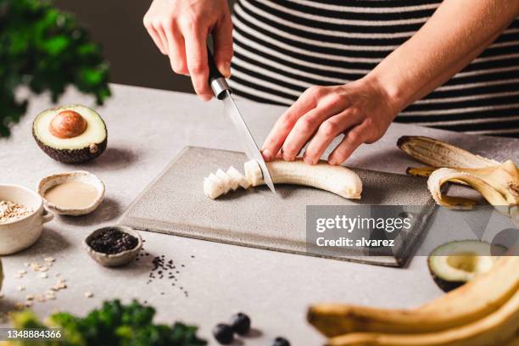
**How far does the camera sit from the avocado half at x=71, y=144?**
1.042 m.

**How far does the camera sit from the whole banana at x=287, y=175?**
1.013 m.

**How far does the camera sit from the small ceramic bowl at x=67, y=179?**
0.997 m.

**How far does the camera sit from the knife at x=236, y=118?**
1.052 m.

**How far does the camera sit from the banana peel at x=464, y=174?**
0.976 m.

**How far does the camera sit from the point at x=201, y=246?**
0.931 m.

